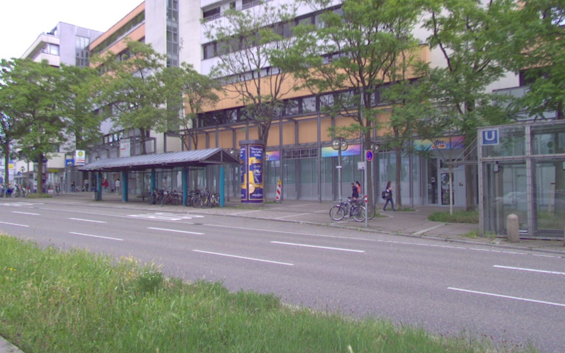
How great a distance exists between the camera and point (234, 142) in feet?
126

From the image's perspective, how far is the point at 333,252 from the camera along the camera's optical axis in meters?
10.9

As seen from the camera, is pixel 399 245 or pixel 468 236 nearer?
pixel 399 245

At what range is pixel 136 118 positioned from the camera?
32.3 m

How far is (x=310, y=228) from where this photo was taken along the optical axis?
58.5ft

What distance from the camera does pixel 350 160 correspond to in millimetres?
32573

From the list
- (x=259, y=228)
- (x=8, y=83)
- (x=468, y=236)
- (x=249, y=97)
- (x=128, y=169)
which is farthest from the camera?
(x=8, y=83)

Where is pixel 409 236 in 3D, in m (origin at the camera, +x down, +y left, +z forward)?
(1.99, -4.33, 14.66)

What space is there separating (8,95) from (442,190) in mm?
35568

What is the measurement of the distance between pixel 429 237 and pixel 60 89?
3870 centimetres

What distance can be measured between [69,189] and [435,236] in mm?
58769

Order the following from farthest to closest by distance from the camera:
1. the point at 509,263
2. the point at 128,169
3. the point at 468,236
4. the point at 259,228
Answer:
the point at 128,169
the point at 259,228
the point at 468,236
the point at 509,263

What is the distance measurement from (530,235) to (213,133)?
29.7 metres

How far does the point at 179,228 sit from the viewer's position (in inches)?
678

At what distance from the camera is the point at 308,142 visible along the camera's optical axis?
113ft

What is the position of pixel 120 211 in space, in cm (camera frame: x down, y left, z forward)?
(221, 1043, 2729)

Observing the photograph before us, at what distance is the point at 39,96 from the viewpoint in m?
36.4

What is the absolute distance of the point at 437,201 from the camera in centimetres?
3147

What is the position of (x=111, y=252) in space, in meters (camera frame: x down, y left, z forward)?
(1.70, 3.91, 9.70)

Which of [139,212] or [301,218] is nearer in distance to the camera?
[301,218]

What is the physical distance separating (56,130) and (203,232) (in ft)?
92.6

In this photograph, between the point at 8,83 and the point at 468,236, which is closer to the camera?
the point at 468,236

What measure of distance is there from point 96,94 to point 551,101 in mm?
32534
